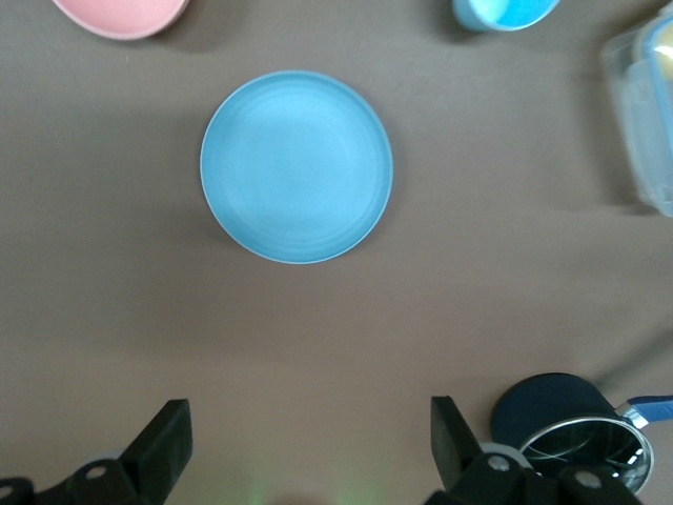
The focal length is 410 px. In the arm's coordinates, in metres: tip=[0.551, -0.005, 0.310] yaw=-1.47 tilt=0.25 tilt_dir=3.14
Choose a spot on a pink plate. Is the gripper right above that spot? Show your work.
Pink plate: pixel (122, 20)
Going straight down, the gripper lands at: (333, 207)
Error right in the image ≈ -0.189 m
Error up in the image ≈ 0.185 m
Image right, in the arm's axes = (cos(yaw), sin(yaw)) = (cos(-1.47), sin(-1.47)) = (0.101, -0.995)
Image up, in the arm's axes = (-sin(yaw), cos(yaw)) = (0.995, 0.101)
Move = error right × image right + error up × image up = -0.189 × (0.101, -0.995) + 0.185 × (0.995, 0.101) = (0.165, 0.207) m
Goal = tip + move = (0.551, -0.005) + (0.165, 0.207) = (0.716, 0.202) m
Distance to move = √(0.165² + 0.207²) = 0.265 m
Lined up (within 0.02 m)? 0.265 ≥ 0.02, so no
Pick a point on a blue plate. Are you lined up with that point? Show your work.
Blue plate: pixel (298, 158)
Going straight down, the gripper lands at: (333, 207)
Error right in the image ≈ -0.037 m
Error up in the image ≈ 0.055 m
Image right, in the arm's axes = (cos(yaw), sin(yaw)) = (cos(-1.47), sin(-1.47)) = (0.101, -0.995)
Image up, in the arm's axes = (-sin(yaw), cos(yaw)) = (0.995, 0.101)
Move = error right × image right + error up × image up = -0.037 × (0.101, -0.995) + 0.055 × (0.995, 0.101) = (0.051, 0.042) m
Goal = tip + move = (0.551, -0.005) + (0.051, 0.042) = (0.602, 0.037) m
Distance to move = √(0.051² + 0.042²) = 0.066 m
Lined up (within 0.02 m)? 0.066 ≥ 0.02, so no
